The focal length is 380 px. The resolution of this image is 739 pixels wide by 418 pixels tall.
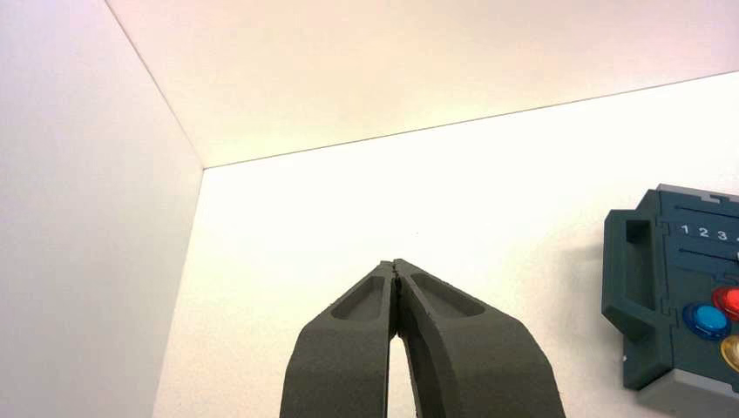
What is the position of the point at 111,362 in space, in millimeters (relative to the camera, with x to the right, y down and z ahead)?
(-267, 157, 390)

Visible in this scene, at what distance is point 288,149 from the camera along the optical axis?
2.163 ft

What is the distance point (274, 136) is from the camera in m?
0.636

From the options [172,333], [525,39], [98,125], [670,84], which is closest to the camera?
[98,125]

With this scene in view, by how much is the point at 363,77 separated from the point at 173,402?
49.6 centimetres

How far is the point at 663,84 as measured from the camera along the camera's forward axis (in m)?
0.649

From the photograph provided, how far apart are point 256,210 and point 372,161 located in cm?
20.1

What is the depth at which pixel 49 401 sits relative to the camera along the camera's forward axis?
0.322 metres

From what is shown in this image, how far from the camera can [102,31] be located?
1.477 ft

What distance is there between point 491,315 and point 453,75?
565 mm

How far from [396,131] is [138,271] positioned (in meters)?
0.439

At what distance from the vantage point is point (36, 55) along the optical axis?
35.7 cm

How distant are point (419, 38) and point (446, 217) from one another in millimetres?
260

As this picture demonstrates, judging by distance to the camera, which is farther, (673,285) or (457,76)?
(457,76)

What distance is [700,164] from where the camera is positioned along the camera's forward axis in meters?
0.532

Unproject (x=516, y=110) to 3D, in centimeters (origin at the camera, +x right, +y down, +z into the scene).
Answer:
(25.7, -17.8, 65.4)

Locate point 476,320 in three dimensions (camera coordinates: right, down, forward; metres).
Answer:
(0.024, 0.025, 0.085)

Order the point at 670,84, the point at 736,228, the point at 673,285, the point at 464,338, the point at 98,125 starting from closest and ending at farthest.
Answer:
the point at 464,338 < the point at 673,285 < the point at 736,228 < the point at 98,125 < the point at 670,84

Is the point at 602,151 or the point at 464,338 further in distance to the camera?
the point at 602,151

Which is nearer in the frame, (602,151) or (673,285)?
(673,285)

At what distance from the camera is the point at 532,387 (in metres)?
0.069

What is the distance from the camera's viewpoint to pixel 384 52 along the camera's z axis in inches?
21.65
